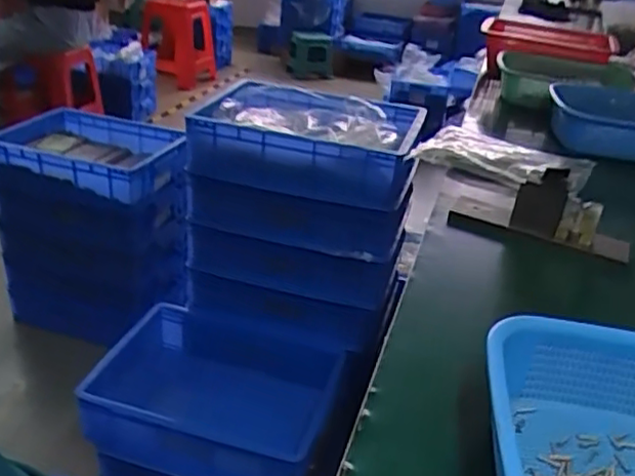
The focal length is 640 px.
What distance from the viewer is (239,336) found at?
51.13 inches

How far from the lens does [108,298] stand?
1.554 meters

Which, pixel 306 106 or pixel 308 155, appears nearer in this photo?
pixel 308 155

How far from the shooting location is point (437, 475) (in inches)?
17.55

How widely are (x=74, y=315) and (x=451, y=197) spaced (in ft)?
3.533

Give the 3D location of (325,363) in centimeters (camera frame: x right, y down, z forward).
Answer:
(1.5, 24.9, 127.9)

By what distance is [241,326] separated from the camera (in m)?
1.296

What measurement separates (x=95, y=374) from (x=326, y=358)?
0.433 m

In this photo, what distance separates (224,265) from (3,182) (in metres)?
0.651

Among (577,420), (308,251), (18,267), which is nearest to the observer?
(577,420)

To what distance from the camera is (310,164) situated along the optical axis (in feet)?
3.746

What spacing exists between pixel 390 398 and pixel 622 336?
18.4 cm

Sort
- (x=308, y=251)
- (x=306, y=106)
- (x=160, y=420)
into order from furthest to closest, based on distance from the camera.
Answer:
1. (x=306, y=106)
2. (x=308, y=251)
3. (x=160, y=420)

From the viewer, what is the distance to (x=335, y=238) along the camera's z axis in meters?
1.179

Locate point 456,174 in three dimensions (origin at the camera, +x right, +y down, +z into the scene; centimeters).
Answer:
(21.2, -9.6, 98.2)

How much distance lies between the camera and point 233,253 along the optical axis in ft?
4.115

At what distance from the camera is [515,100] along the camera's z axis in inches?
51.36

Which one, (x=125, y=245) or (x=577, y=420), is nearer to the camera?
(x=577, y=420)

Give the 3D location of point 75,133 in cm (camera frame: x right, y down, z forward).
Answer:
(-64.3, -27.6, 171.2)

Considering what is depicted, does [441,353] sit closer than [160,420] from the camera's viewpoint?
Yes

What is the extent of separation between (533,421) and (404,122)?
90.6 centimetres

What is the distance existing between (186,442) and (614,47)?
1.196 meters

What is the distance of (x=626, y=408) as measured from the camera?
1.671 ft
